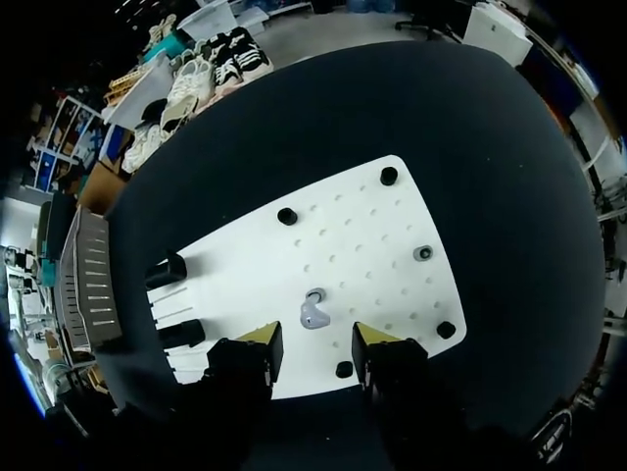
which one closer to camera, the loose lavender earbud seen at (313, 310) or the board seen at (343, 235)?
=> The loose lavender earbud is in front.
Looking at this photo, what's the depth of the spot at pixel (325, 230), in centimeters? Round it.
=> I'd say 15 centimeters.
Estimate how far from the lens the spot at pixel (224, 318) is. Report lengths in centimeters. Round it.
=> 16 centimeters or so.
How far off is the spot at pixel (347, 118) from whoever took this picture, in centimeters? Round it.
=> 16 centimeters from the camera.
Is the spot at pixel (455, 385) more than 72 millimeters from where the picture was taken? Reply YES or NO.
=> YES
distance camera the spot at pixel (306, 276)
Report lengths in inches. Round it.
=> 6 inches or so.
